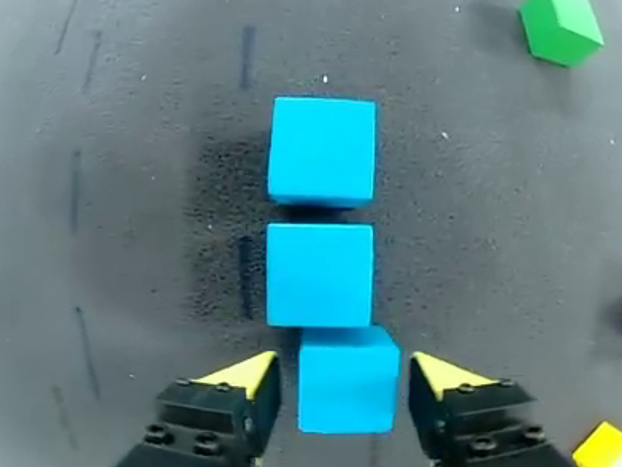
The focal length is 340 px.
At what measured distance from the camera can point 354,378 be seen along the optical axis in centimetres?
9.1

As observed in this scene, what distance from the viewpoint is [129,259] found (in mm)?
124

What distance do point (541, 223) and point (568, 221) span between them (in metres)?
0.02

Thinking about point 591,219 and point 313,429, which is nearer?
point 313,429

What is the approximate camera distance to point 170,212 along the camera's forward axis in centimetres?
12.4

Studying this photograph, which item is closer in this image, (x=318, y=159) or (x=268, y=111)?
(x=318, y=159)

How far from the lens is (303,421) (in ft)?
0.30

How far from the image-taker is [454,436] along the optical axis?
62 mm

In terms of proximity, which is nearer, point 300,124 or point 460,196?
point 300,124

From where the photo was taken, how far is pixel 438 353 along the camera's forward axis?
12.2cm

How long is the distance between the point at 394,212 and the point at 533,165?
0.07 meters

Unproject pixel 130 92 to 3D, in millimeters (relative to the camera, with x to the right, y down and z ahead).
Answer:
(-82, -62, 125)

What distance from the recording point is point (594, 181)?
4.72 inches

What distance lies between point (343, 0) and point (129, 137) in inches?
4.37

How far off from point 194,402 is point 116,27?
0.17 meters

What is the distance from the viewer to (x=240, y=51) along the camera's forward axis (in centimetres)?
12.4

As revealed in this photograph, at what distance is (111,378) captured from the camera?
0.409 feet

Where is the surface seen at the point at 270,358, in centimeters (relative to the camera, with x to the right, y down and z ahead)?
(-1.3, 4.0, 10.1)

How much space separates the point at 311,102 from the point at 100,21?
0.463 ft

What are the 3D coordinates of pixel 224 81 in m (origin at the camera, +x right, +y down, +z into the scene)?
(-0.037, -0.062, 0.124)
